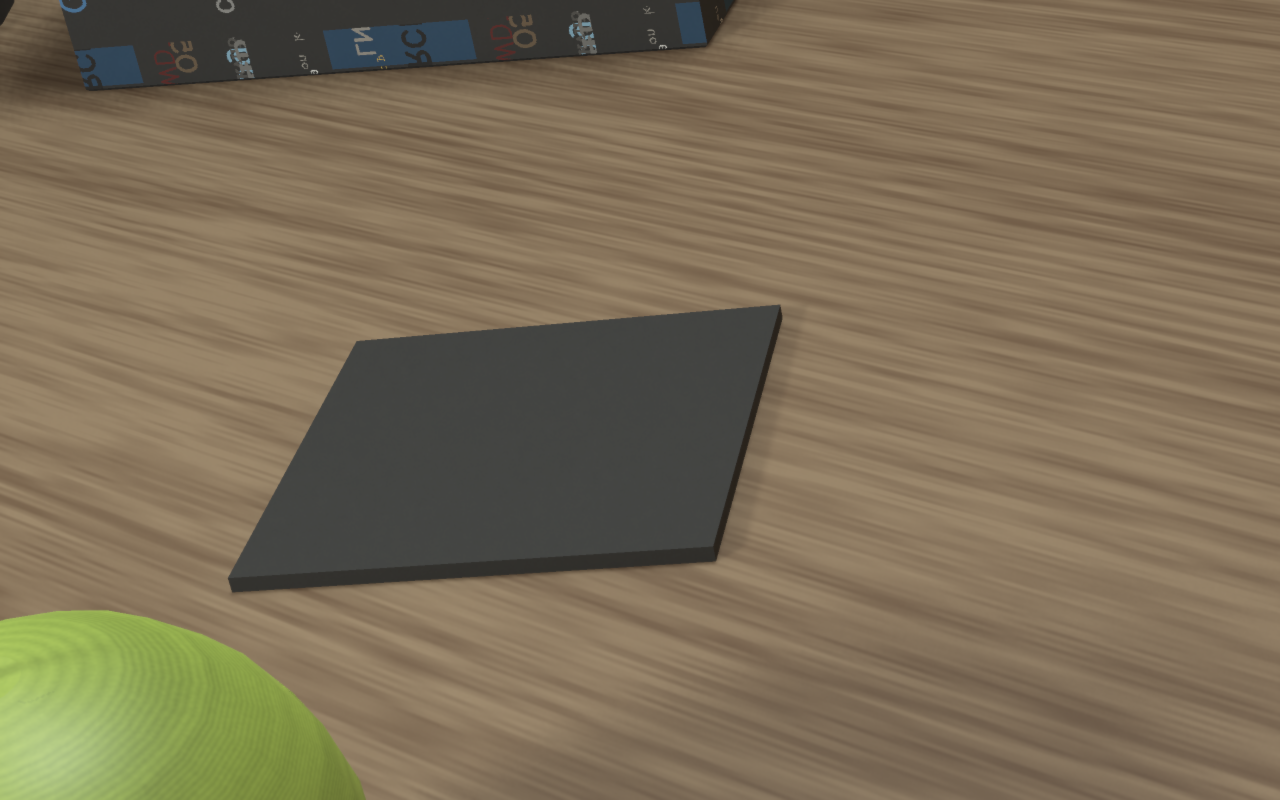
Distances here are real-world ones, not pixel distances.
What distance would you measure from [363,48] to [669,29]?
0.260 feet

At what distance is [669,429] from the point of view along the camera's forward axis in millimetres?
494

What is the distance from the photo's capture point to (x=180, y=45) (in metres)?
0.700

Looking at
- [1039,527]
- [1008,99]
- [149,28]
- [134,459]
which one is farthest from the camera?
[149,28]

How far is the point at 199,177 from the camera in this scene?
649mm

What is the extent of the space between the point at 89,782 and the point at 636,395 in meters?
0.212

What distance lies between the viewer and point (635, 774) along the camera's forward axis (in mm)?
410

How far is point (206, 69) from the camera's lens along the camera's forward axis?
2.301ft

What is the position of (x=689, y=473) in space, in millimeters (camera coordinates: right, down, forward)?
(9, 13, 479)

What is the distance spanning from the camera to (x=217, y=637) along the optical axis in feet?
1.528

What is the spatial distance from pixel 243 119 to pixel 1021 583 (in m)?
0.304

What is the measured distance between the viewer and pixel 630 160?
610 mm

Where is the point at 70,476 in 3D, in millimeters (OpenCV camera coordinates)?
(-108, 14, 527)

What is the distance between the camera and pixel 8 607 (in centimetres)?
48.8

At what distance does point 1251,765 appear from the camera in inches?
15.14

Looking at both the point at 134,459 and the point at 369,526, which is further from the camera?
the point at 134,459

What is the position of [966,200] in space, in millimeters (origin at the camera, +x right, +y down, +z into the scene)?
(66, -40, 561)

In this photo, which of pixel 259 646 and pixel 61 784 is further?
pixel 259 646

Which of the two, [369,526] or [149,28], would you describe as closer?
[369,526]

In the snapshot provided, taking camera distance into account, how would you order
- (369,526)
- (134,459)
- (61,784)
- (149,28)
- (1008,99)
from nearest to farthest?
(61,784)
(369,526)
(134,459)
(1008,99)
(149,28)

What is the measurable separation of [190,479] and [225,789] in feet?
0.682

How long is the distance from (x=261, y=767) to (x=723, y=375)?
0.202 m

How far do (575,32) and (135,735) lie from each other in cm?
37.7
